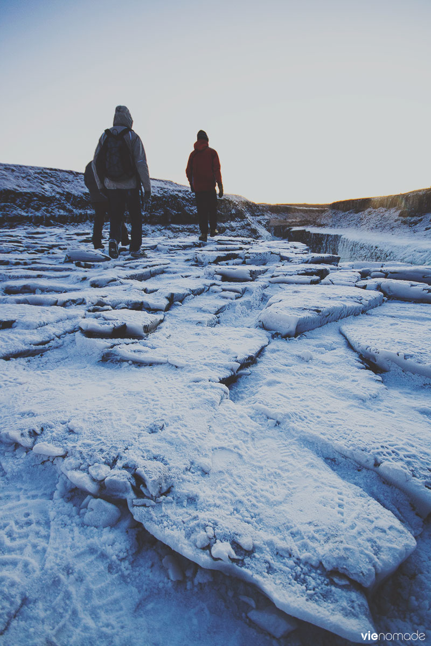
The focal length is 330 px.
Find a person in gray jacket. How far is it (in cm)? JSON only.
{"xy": [122, 177], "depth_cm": 375.8}
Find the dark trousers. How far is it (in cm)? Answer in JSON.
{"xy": [118, 214], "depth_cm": 398.1}
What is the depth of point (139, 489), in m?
1.208
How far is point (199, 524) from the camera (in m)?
1.144
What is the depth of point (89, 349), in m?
1.915
